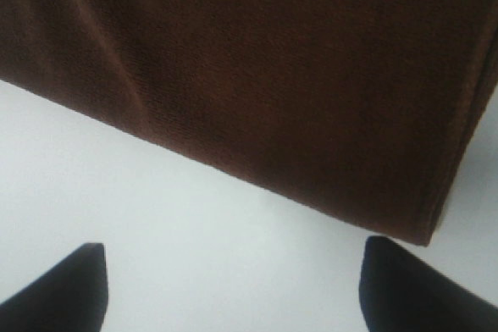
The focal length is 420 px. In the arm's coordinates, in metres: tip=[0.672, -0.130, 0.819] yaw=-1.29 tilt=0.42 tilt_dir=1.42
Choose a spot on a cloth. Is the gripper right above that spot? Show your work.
Cloth: at (256, 83)
Where the gripper would land: (288, 202)
Error right in the picture ≈ -0.015 m
Error up in the picture ≈ 0.051 m
Picture right, in the arm's axes = (cos(yaw), sin(yaw)) = (cos(-1.29), sin(-1.29)) = (0.277, -0.961)
Picture up, in the arm's axes = (-sin(yaw), cos(yaw)) = (0.961, 0.277)
Move = error right × picture right + error up × picture up = -0.015 × (0.277, -0.961) + 0.051 × (0.961, 0.277) = (0.045, 0.029) m
Goal = tip + move = (0.672, -0.130) + (0.045, 0.029) = (0.717, -0.101) m
Length of the move = √(0.045² + 0.029²) = 0.054 m
Lined up (within 0.02 m)? 0.054 ≥ 0.02, so no
